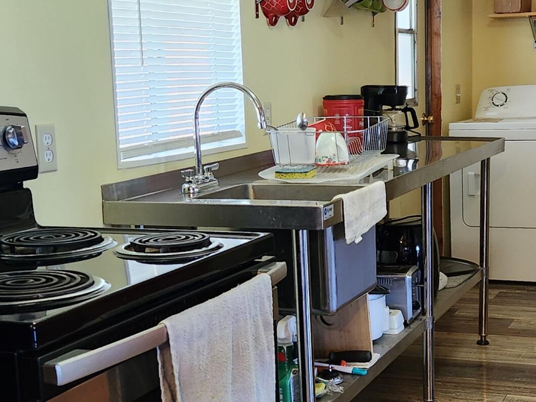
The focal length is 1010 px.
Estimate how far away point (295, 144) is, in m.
3.091
